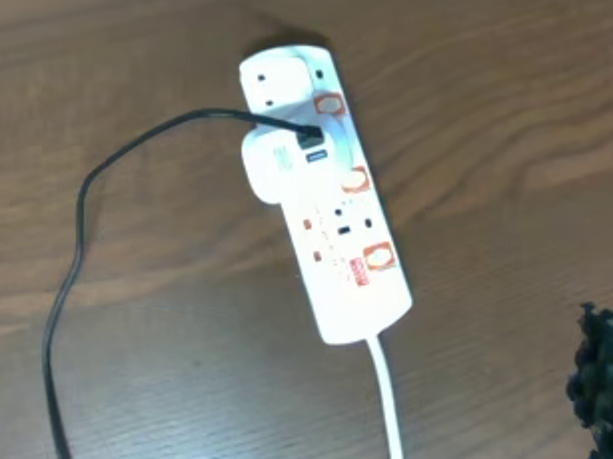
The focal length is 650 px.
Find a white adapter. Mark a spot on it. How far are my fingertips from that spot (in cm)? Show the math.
Where the fingertips would meet: at (226, 388), depth ≈ 9.5 cm
White adapter: at (310, 174), depth ≈ 41.7 cm
Ahead = object depth - fingertip depth = 41.7 - 9.5 = 32.2 cm
Right of the fingertips ≈ 5.3 cm
Down from the fingertips ≈ -1.9 cm
Total distance = √(ahead² + right² + down²) = √(32.2² + 5.3² + (-1.9)²) = 32.7 cm
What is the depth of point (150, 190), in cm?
48.0
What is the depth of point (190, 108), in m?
0.488
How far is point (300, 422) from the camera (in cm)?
44.6
